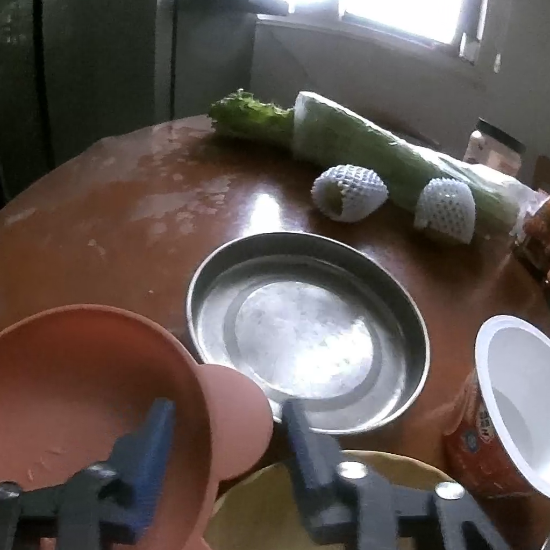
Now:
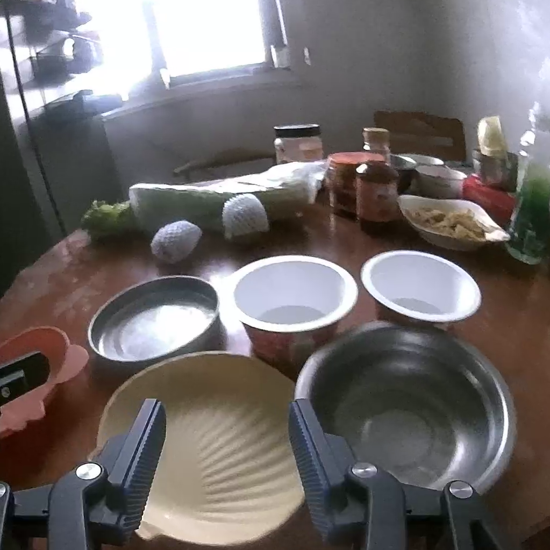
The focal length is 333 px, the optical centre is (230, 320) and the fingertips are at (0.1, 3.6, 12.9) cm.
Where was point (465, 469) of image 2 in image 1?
out of view
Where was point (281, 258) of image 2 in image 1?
[525, 324]
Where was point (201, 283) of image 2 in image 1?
[394, 285]
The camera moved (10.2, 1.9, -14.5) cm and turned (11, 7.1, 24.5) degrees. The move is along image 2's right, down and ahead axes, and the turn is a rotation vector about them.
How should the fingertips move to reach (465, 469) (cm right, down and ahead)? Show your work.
Match in image 1: out of view, so can't triangulate
Depth ≈ 15.3 cm
Right of the camera ≈ 14.7 cm
Down from the camera ≈ 9.3 cm
Offset = (right, down, depth) − fingertips = (14.7, 9.3, 15.3) − (0.1, 3.6, 12.9) = (14.6, 5.7, 2.4) cm
Between the fingers? no
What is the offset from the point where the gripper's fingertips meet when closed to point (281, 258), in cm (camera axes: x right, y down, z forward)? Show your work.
Match in image 1: (525, 324)
Lens distortion: too large to triangulate
Depth ≈ 30.6 cm
Right of the camera ≈ 4.8 cm
Down from the camera ≈ -5.9 cm
Offset = (right, down, depth) − fingertips = (4.8, -5.9, 30.6) − (0.1, 3.6, 12.9) = (4.7, -9.5, 17.7) cm
Between the fingers? no
